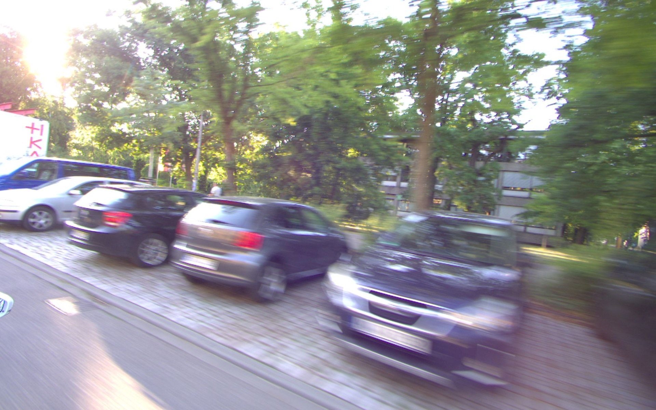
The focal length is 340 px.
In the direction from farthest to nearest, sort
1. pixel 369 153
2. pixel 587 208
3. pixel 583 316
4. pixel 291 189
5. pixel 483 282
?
pixel 291 189, pixel 369 153, pixel 587 208, pixel 583 316, pixel 483 282

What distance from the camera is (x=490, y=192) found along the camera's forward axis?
27.3m

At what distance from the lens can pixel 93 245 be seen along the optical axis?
5.58m

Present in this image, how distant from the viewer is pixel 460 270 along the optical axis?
3253 millimetres

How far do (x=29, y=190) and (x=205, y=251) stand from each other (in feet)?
27.2

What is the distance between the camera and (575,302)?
19.4 feet

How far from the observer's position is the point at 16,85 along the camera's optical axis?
77.0 feet

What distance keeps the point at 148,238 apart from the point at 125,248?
40 cm

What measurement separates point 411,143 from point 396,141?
1.31 feet

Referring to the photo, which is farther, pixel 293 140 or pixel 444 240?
pixel 293 140

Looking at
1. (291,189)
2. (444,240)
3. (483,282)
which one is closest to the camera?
(483,282)

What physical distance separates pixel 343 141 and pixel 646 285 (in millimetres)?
14985

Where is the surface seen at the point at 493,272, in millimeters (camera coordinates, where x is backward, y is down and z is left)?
(-3261, 544, -1589)

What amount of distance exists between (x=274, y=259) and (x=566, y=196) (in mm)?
12271

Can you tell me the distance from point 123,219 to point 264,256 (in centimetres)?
287

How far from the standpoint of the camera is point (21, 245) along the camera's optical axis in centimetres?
675

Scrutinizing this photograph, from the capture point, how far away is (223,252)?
15.0 feet

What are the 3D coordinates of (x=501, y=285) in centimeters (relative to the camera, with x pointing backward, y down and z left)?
(-296, 61, -151)

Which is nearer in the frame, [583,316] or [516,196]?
[583,316]

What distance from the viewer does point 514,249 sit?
3.78 m

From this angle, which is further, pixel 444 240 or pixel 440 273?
pixel 444 240

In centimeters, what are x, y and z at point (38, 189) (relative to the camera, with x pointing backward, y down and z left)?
(-927, -65, 801)

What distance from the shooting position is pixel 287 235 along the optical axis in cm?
512
